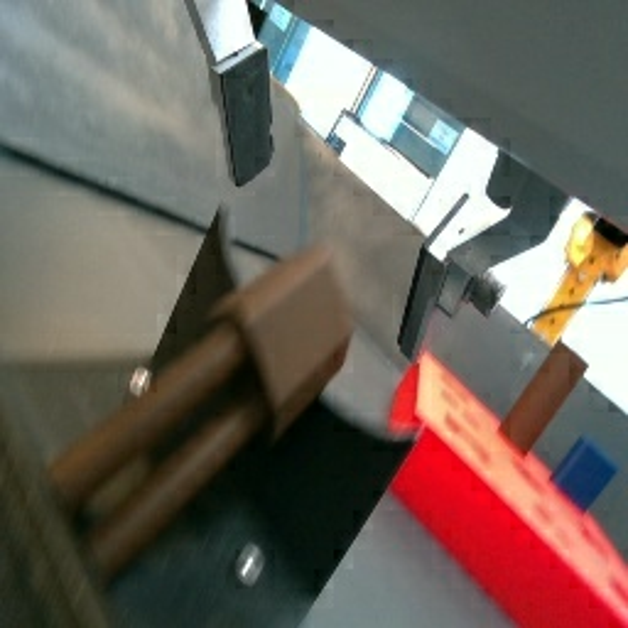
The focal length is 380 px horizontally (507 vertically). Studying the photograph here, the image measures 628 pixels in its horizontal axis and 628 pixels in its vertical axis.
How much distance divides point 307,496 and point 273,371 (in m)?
0.052

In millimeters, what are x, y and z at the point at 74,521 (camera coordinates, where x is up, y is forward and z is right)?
(-47, 114, -70)

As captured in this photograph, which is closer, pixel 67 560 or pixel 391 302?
pixel 67 560

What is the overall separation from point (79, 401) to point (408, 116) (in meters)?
2.485

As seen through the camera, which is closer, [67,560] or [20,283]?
[67,560]

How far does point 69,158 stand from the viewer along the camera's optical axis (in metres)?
0.291

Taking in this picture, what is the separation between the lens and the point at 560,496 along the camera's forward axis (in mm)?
390

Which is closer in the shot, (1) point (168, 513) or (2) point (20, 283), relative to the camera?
(1) point (168, 513)

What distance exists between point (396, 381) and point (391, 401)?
0.077m

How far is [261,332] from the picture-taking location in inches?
4.87

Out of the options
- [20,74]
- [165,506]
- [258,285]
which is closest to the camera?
[165,506]

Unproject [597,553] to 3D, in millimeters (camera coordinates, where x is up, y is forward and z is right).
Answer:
(-150, 317, 242)

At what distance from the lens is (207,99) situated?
1.478ft

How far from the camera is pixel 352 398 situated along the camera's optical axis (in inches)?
14.18

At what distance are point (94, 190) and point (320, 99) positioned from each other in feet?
8.389

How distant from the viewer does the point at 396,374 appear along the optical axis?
0.536 m

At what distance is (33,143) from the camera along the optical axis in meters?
0.269

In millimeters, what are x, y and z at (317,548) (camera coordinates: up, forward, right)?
(-70, 153, 4)

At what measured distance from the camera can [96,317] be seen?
0.660 ft

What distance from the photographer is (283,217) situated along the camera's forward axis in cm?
58.3

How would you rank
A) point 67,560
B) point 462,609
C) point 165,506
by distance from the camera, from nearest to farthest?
point 67,560, point 165,506, point 462,609

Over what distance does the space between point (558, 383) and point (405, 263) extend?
245mm

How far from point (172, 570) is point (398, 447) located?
8.3 centimetres
